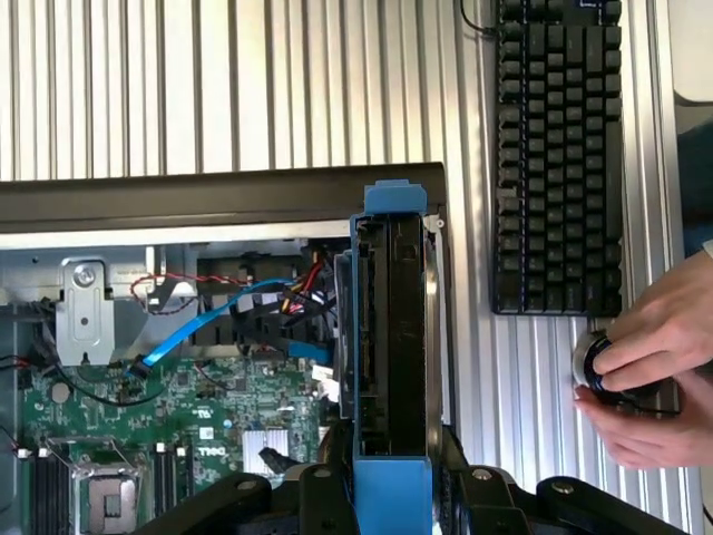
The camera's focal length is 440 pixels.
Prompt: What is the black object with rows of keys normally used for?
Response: It is a keyboard, used for typing text and commands into a computer.

Prompt: What is the distance between the camera and the surface at (471,136) in cm? Tell me briefly.
Response: About 46.0 centimetres.

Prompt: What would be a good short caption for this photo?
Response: Gripper holding a blue-framed drive over an open computer

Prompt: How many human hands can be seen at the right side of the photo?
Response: Two hands

